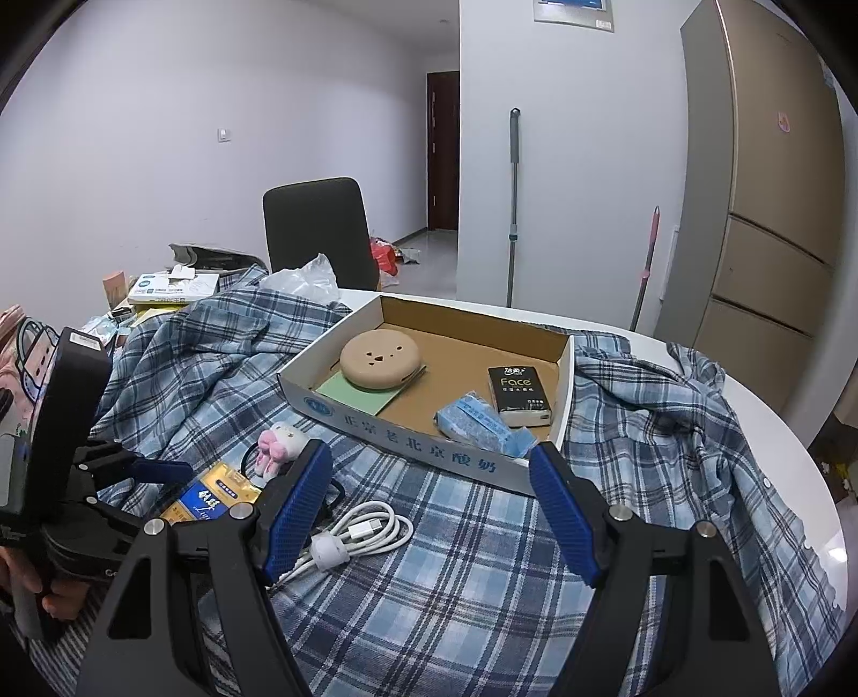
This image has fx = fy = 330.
Looking at the round tan cushion located at (379,359) and the shallow cardboard box located at (460,345), what sits nearer the lens is the round tan cushion.
For the blue plaid cloth located at (475,608) versus the blue tissue pack located at (472,422), the deeper object is the blue tissue pack.
The round tan cushion located at (379,359) is approximately 0.08 metres in width.
